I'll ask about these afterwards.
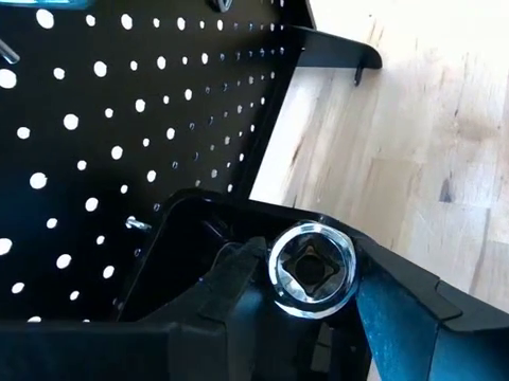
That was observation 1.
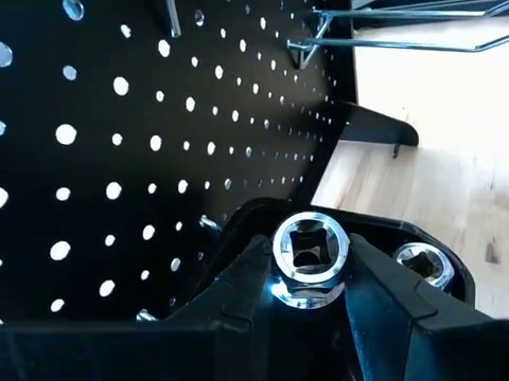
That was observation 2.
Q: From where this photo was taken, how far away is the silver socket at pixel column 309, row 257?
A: 4.0 inches
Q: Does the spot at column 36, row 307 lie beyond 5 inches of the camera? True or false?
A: false
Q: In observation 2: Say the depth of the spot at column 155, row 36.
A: 4.9 inches
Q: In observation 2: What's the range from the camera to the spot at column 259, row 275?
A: 3.0 inches
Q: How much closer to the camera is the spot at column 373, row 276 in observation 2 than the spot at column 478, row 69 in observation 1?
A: 6.7 inches
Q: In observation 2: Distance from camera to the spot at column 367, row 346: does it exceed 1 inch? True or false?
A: true
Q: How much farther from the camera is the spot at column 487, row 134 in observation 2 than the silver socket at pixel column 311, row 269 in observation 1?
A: 7.6 inches
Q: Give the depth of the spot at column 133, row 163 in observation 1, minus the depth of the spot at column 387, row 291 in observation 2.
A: 3.7 inches
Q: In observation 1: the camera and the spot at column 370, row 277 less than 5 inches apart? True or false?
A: true
